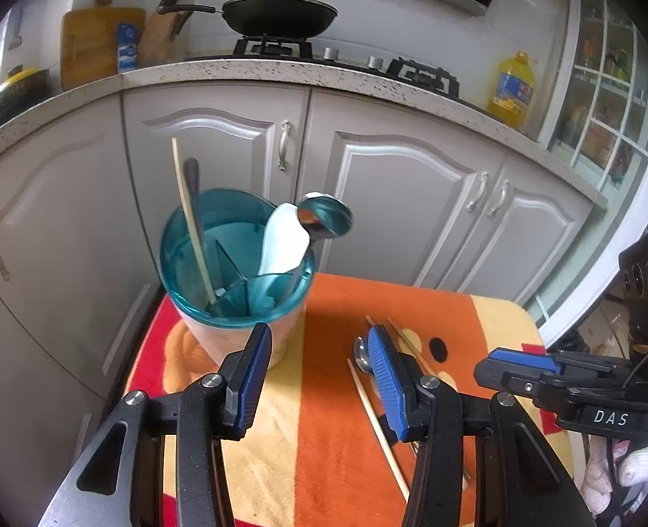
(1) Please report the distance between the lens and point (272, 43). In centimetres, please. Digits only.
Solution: 61
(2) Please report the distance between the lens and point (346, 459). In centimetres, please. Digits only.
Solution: 20
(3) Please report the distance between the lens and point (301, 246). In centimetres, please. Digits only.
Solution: 21
